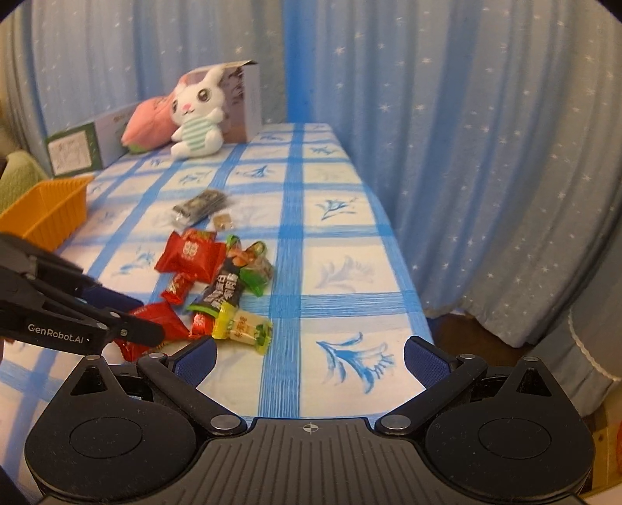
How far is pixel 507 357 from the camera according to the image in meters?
1.012

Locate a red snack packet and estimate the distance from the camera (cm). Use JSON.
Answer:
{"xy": [166, 322], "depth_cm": 20.6}

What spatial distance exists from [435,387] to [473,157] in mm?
848

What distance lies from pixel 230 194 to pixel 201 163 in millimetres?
166

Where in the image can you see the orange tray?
(46, 209)

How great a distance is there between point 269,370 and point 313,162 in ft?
1.267

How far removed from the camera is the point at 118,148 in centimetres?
58.4

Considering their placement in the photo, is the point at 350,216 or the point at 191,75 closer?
the point at 350,216

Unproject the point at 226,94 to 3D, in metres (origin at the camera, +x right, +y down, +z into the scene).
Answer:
(-0.177, -0.368, 0.513)

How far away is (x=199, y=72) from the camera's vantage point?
19.19 inches

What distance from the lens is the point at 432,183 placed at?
0.766m

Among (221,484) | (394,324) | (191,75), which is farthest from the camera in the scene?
(191,75)

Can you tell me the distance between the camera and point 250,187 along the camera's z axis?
16.38 inches

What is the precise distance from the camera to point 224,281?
0.804 feet

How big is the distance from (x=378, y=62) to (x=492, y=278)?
876mm

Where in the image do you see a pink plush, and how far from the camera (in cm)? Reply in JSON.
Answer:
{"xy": [150, 120], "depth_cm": 54.1}

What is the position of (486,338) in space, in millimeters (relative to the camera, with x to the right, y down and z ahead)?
(779, 307, 1095)

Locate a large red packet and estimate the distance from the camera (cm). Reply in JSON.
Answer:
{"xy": [190, 253], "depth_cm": 26.6}

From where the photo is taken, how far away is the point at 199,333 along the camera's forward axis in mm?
215

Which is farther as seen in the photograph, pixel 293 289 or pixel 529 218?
pixel 529 218

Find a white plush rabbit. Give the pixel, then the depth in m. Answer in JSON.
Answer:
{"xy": [198, 112], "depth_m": 0.477}

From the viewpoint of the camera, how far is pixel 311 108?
0.738 m
